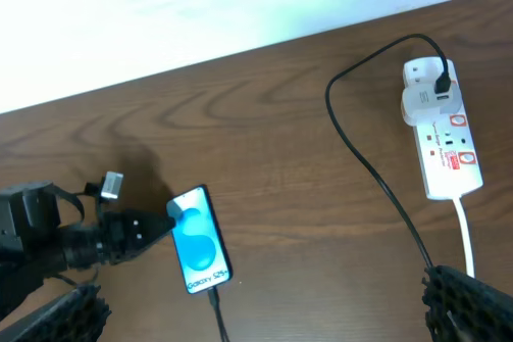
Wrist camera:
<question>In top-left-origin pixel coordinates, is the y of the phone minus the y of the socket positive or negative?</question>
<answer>positive</answer>
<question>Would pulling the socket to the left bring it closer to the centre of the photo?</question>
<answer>yes</answer>
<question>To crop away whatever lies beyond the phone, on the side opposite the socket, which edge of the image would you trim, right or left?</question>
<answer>left</answer>
